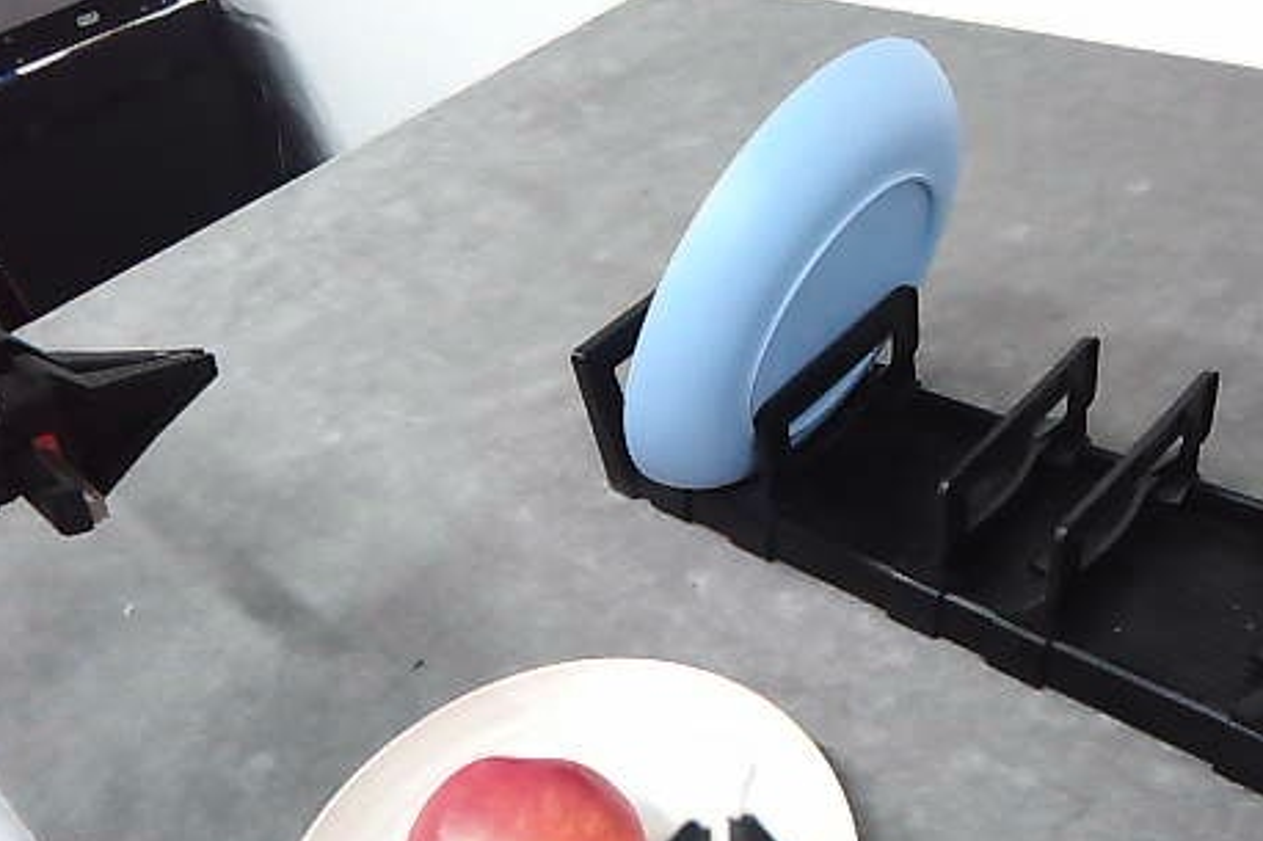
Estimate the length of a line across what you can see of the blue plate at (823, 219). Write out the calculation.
Physical size ≈ 18.3 cm
Edge pixels: (627, 443), (947, 82)
Size in pixels = √((947 - 627)² + (443 - 82)²) = 482 px
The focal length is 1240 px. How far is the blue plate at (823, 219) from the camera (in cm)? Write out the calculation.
Distance from the camera = focal length · physical size / size in pixels = 1240 · 18.3 / 482 = 47.1 cm
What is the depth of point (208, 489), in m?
0.653
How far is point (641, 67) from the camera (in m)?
0.953
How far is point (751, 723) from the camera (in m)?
0.454
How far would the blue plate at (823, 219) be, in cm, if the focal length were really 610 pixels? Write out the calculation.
Distance from the camera = focal length · physical size / size in pixels = 610 · 18.3 / 482 = 23.2 cm
